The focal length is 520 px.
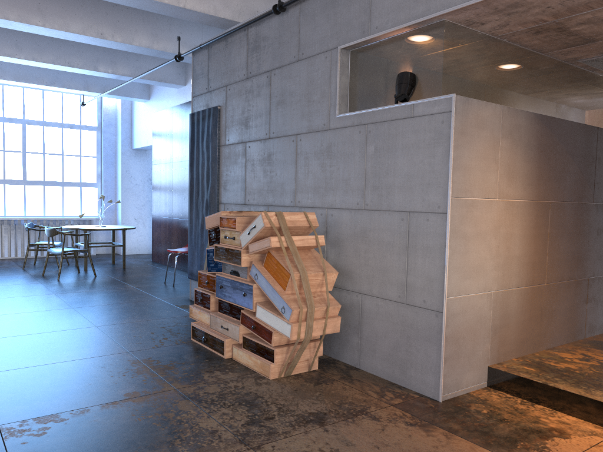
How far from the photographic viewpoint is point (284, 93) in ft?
17.0

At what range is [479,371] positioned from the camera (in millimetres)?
3946

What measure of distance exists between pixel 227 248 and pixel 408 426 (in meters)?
2.17

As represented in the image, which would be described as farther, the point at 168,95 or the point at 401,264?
the point at 168,95

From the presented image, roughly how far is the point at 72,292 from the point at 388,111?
5.58 meters

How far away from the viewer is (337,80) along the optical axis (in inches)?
178

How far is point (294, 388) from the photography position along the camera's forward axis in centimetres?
387

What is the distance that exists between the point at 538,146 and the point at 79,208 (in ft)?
35.7

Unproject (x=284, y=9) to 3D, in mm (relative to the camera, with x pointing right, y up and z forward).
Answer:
(-385, 2209, 5044)

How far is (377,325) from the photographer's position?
4.19 meters

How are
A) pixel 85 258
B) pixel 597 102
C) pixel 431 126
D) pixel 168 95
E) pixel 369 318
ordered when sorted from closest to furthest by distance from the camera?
pixel 431 126
pixel 369 318
pixel 597 102
pixel 85 258
pixel 168 95

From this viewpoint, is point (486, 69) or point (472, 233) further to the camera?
point (486, 69)

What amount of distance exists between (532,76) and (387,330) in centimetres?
248

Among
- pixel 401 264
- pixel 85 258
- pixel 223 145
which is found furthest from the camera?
pixel 85 258

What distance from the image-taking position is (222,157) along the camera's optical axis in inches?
247

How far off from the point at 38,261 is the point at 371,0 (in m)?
9.45

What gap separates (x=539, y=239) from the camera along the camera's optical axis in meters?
4.32

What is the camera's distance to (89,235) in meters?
12.2

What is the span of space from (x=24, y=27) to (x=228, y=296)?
4.68m

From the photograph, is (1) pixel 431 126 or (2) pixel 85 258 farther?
(2) pixel 85 258

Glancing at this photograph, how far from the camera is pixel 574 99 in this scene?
4880mm

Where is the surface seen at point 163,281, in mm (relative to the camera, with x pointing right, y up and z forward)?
(-2661, -725, 8657)

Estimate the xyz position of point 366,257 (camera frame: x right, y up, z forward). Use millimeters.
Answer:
(351, -165, 4271)
